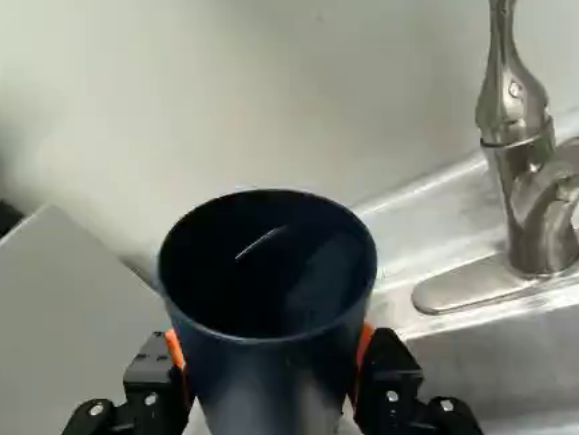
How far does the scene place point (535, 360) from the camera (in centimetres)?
33.4

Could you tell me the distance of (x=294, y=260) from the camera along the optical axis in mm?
163

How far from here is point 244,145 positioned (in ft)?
1.351

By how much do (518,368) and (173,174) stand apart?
475 millimetres

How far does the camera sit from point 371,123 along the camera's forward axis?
38.5cm

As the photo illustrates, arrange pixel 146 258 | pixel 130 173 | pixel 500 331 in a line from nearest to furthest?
pixel 500 331, pixel 130 173, pixel 146 258

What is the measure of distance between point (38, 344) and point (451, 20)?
52.8 centimetres

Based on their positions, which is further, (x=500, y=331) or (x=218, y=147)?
(x=218, y=147)

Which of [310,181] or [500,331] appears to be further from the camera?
[310,181]

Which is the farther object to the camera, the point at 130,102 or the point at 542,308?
the point at 130,102

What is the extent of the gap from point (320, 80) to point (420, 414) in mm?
332

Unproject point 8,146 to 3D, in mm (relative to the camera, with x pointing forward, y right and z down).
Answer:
(441, -398, -101)

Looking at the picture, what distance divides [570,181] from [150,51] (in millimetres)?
390

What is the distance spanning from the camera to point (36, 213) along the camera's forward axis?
0.378 m

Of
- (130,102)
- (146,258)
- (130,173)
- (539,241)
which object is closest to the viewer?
(539,241)

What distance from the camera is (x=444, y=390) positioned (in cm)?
37.6

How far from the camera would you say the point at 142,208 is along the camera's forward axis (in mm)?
478

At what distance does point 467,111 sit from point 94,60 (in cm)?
41.7

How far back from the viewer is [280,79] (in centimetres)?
36.8

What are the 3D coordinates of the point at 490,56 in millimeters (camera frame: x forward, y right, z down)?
(253, 143, -114)

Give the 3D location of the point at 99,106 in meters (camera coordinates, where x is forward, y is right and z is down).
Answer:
(0.401, -0.236, -0.136)

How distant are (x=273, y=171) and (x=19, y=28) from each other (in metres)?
0.325

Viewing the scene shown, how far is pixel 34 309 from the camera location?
32.6cm
